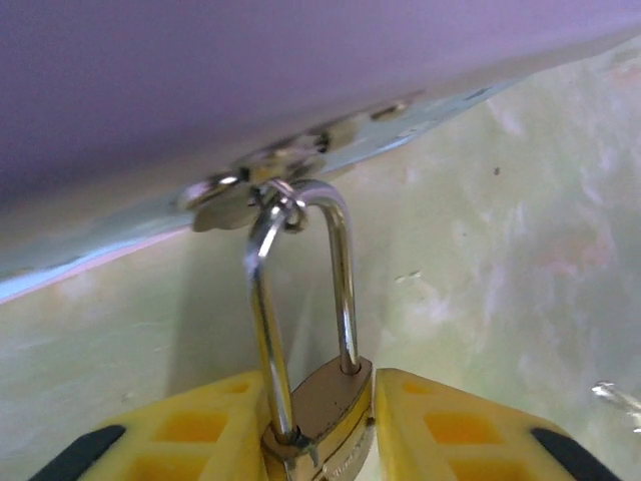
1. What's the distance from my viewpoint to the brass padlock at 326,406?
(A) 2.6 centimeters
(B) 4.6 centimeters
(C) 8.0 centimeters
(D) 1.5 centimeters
(C)
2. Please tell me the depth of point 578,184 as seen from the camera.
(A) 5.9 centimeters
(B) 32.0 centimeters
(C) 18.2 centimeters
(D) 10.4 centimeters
(C)
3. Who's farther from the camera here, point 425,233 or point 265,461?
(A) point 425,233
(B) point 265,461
(A)
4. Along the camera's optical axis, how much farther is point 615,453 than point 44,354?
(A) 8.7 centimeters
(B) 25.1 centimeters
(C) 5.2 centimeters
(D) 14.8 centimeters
(A)
